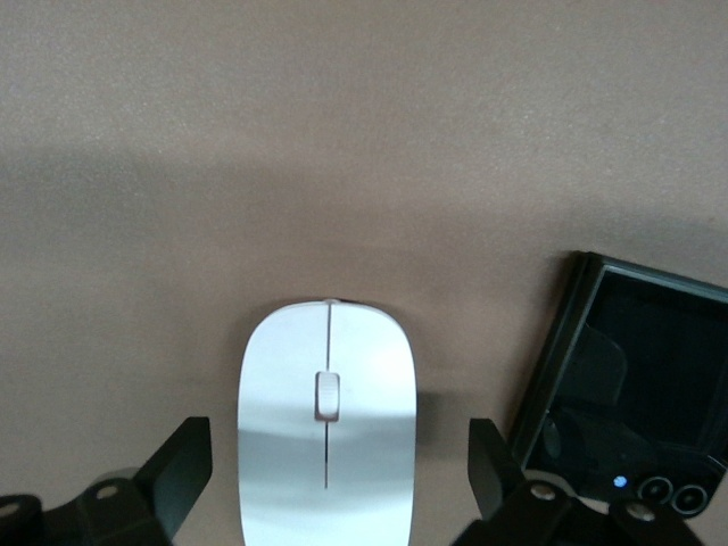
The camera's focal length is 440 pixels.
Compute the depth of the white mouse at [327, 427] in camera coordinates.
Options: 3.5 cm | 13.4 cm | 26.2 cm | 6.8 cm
13.4 cm

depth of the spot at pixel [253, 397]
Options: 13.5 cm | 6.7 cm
13.5 cm

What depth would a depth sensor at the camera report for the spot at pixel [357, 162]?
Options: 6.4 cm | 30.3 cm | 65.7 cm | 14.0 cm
14.0 cm

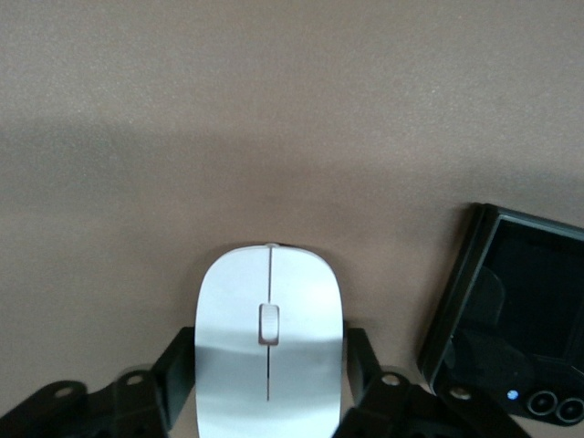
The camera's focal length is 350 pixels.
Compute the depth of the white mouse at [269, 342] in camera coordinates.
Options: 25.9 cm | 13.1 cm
13.1 cm

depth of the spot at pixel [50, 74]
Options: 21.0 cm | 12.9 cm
12.9 cm

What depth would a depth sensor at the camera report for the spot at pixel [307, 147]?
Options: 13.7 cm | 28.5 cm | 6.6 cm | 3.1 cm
13.7 cm

